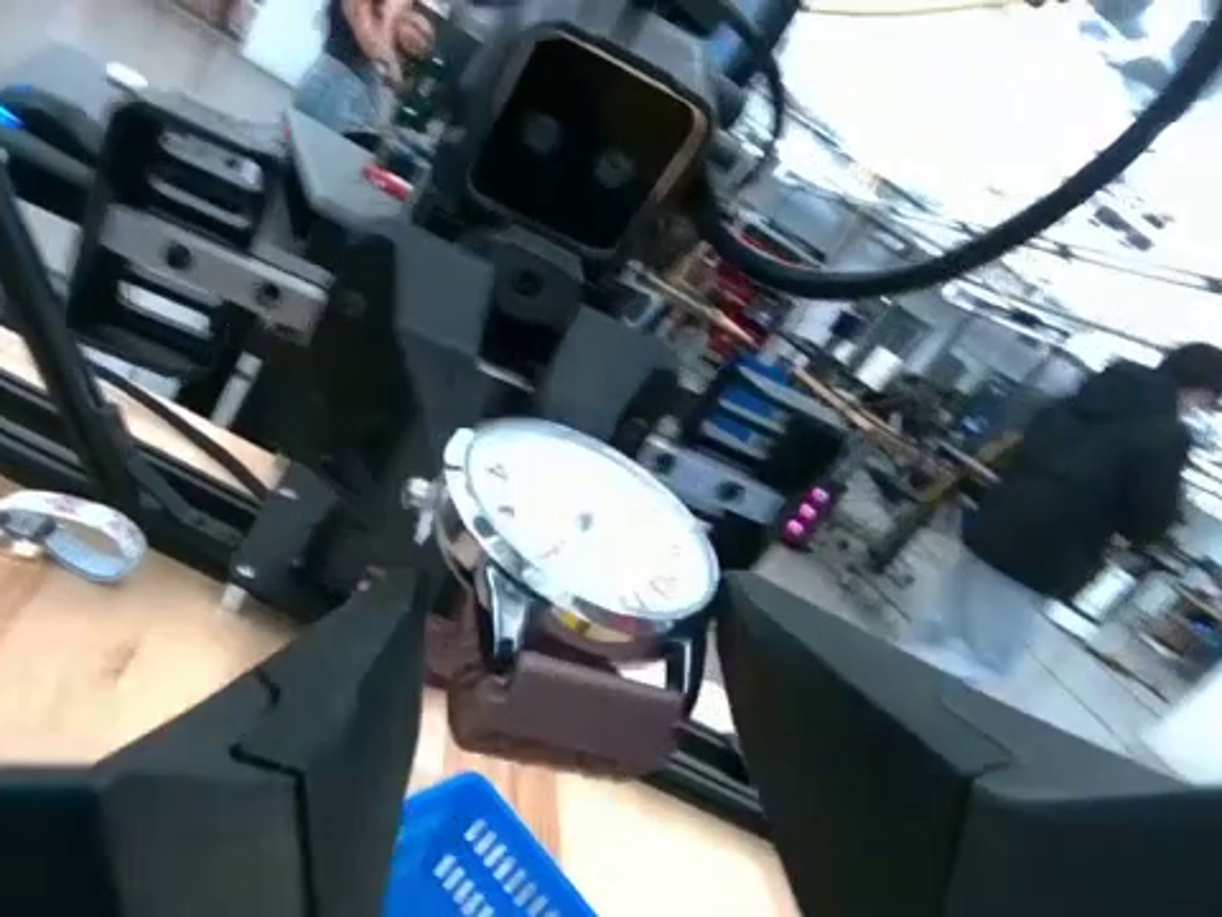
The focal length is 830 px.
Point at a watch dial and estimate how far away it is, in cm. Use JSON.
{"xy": [576, 508], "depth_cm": 10.1}
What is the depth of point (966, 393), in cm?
482.3
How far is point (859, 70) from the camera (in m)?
4.332
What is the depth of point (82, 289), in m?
0.192
